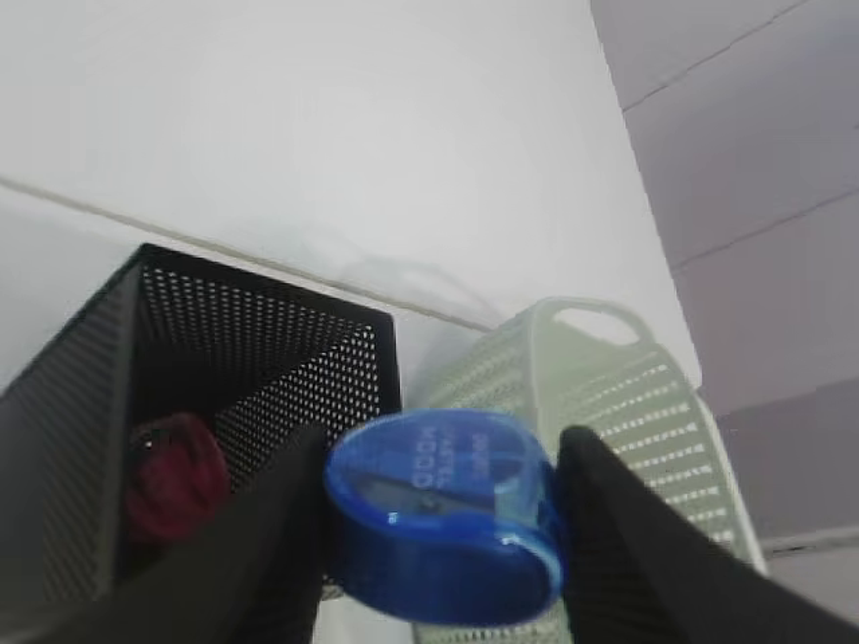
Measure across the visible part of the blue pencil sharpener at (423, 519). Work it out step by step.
Physical span ≈ 3.3 cm
Edges: (333, 524), (555, 512)
Span in pixels = sqrt((555 - 333)^2 + (524 - 512)^2) = 222 px
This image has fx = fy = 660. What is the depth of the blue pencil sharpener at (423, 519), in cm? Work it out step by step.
Distance from the camera = focal length * physical span / span in pixels = 660 * 3.3 / 222 = 9.8 cm
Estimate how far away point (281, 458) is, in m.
0.104
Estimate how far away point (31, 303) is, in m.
0.225
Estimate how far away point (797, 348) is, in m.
1.490
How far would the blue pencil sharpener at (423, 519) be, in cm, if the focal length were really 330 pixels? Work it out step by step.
Distance from the camera = focal length * physical span / span in pixels = 330 * 3.3 / 222 = 4.9 cm
